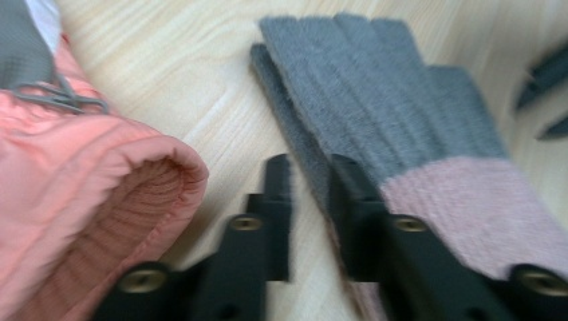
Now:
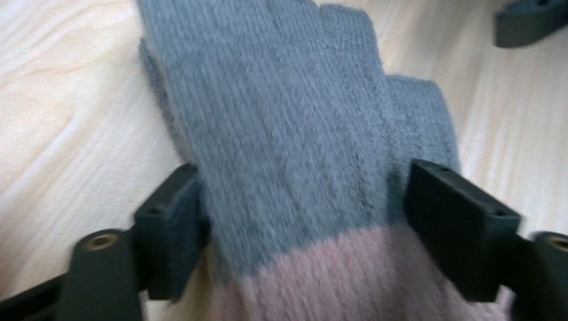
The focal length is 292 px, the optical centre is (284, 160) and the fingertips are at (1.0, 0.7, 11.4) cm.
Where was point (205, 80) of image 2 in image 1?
[312, 78]
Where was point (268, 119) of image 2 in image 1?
[362, 101]
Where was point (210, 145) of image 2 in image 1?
[325, 119]
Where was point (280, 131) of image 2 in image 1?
[371, 107]
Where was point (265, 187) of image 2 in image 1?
[371, 142]
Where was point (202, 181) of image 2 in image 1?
[325, 142]
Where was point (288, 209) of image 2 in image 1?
[388, 153]
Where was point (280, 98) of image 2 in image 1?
[365, 86]
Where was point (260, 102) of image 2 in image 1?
[353, 90]
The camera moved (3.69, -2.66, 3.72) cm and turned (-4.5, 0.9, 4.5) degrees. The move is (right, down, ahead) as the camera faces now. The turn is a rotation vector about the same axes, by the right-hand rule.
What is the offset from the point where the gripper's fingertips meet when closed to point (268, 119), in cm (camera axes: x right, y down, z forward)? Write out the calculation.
Match in image 1: (362, 101)
Lens distortion: small
Corrected for the turn = (362, 101) rotated by (4.5, -0.9, -4.5) degrees = (353, 71)
Disparity in x = 353 - 268 = 85 px
Pixels from centre = 353 - 284 = 69 px
Depth = (focal length · move right - pixels from centre · move ahead) / disparity = (292 · 3.69 - 69 · 3.72) / 85 = (1077.48 - 256.68) / 85 = 820.8 / 85 = 9.7 cm
Right of the camera = (x - centre x) · depth / focal length = (268 - 284) · 9.7 / 292 = -0.5 cm
Down from the camera = (y - centre y) · depth / focal length = (119 - 160) · 9.7 / 292 = -1.4 cm
Offset = (right, down, depth) - fingertips = (-0.5, -1.4, 9.7) - (1.0, 0.7, 11.4) = (-1.5, -2.1, -1.7) cm
Would closing now pinch that exact spot? no
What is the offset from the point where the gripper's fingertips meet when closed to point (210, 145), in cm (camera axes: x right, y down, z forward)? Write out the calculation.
Match in image 1: (325, 119)
Lens distortion: small
Corrected for the turn = (325, 119) rotated by (4.5, -0.9, -4.5) degrees = (317, 92)
Disparity in x = 317 - 210 = 107 px
Pixels from centre = 317 - 284 = 33 px
Depth = (focal length · move right - pixels from centre · move ahead) / disparity = (292 · 3.69 - 33 · 3.72) / 107 = (1077.48 - 122.76) / 107 = 954.72 / 107 = 8.9 cm
Right of the camera = (x - centre x) · depth / focal length = (210 - 284) · 8.9 / 292 = -2.3 cm
Down from the camera = (y - centre y) · depth / focal length = (145 - 160) · 8.9 / 292 = -0.5 cm
Offset = (right, down, depth) - fingertips = (-2.3, -0.5, 8.9) - (1.0, 0.7, 11.4) = (-3.3, -1.2, -2.5) cm
Would closing now pinch that exact spot? no
